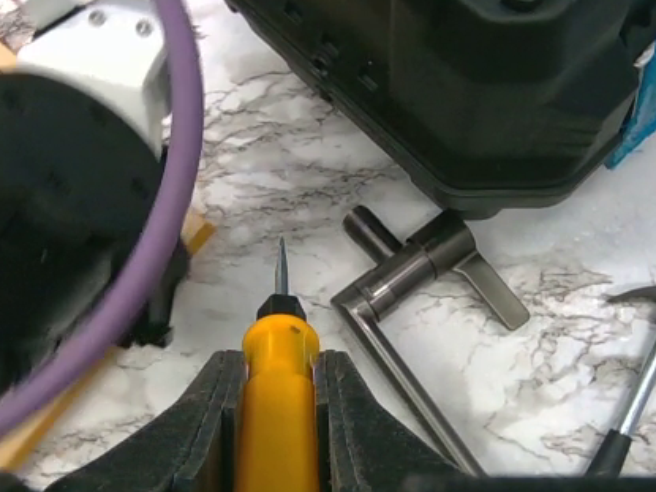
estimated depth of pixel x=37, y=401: 5.4 inches
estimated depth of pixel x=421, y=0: 7.7 inches
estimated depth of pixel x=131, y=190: 6.8 inches
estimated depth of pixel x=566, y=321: 14.1 inches
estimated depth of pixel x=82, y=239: 6.2 inches
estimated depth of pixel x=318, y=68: 11.5 inches
